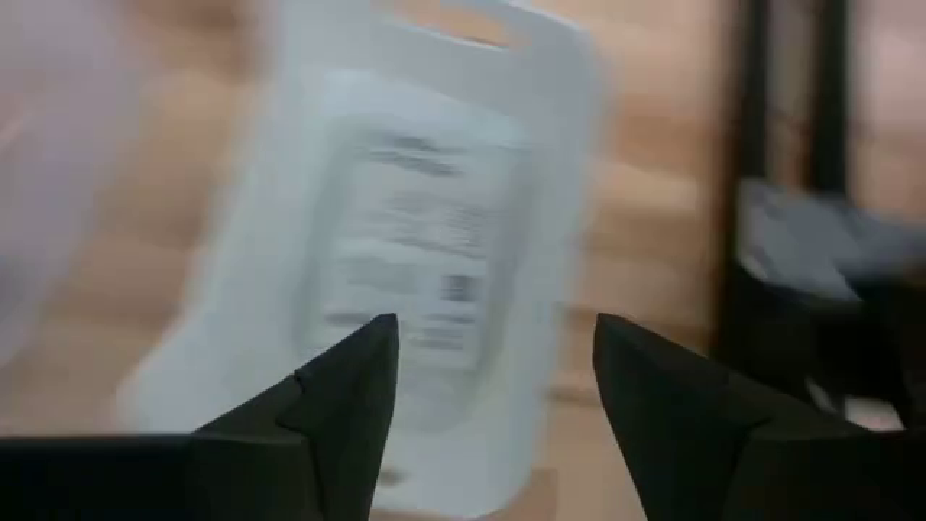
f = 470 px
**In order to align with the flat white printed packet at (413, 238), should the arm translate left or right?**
Left

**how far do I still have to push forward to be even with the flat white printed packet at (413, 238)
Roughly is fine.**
0.12 metres

